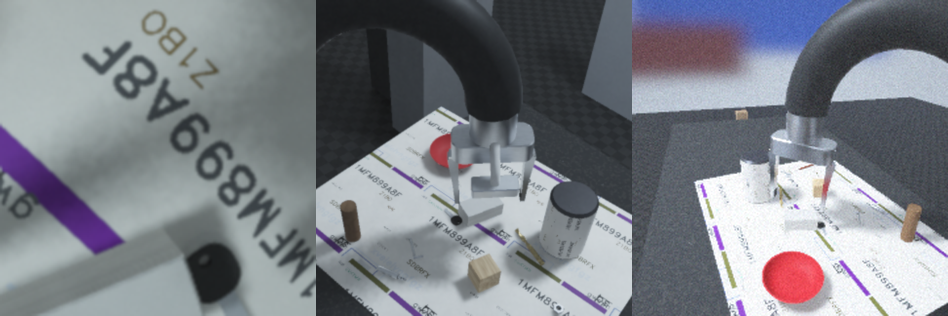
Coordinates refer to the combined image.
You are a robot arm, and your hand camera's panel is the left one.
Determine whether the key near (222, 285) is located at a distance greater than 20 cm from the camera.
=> no
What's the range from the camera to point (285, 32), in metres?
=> It's roughly 0.133 m from the lens.
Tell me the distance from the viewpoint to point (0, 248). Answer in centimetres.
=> Its depth is about 12.1 cm.
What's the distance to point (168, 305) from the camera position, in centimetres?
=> It's about 10.5 cm away.
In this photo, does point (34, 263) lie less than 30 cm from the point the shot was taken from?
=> yes
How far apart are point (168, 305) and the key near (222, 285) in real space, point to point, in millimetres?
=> I'd say 35 mm.
